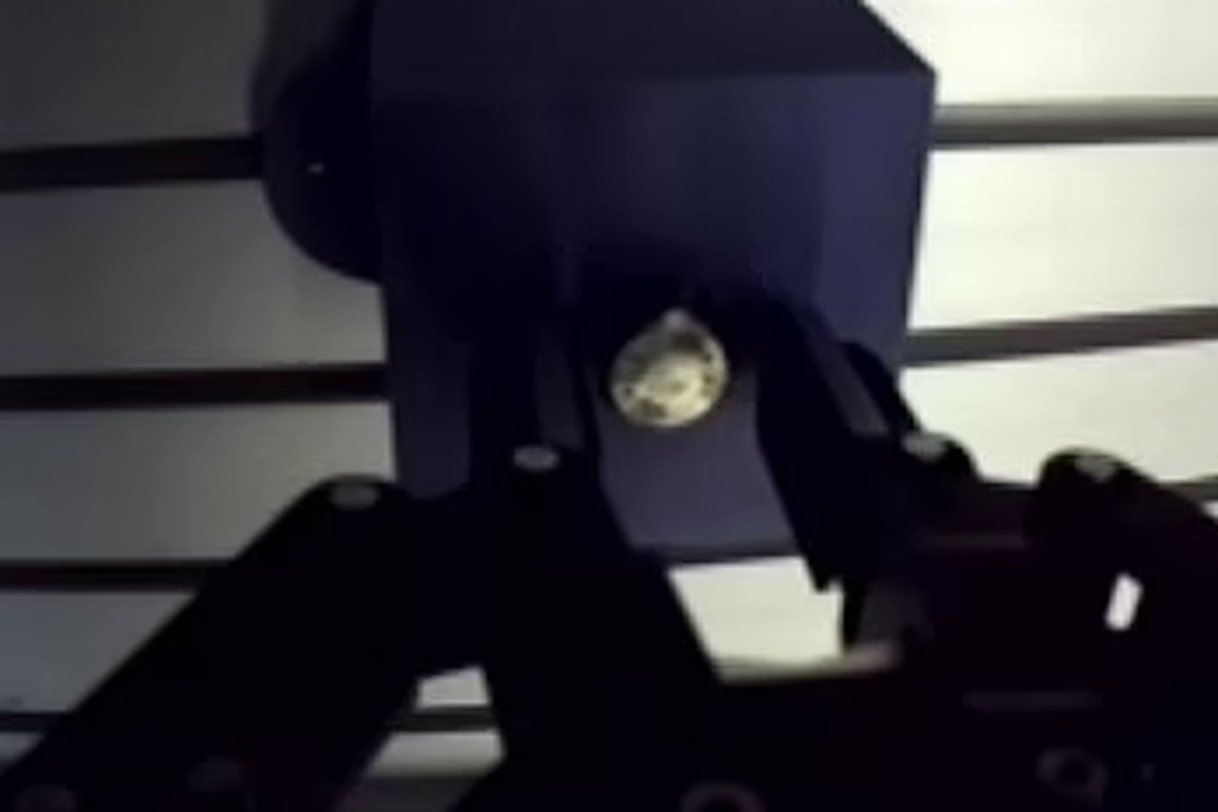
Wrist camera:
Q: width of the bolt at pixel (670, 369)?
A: Approximately 16 mm.
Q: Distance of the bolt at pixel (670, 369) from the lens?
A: Approximately 176 mm.
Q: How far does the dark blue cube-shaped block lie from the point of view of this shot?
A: Approximately 169 mm.
